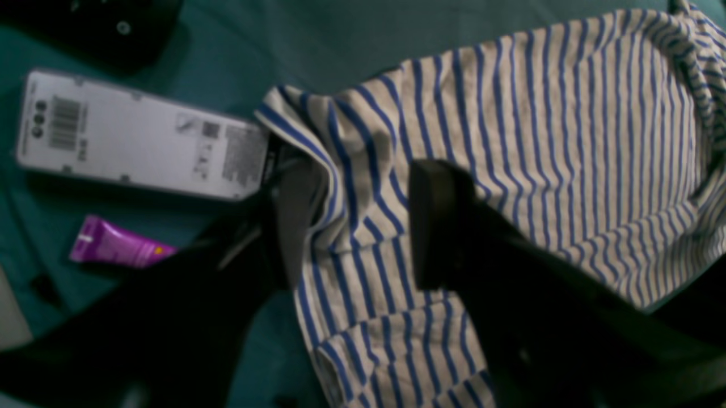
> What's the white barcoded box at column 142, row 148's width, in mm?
48
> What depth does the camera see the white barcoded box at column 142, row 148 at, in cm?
15.7
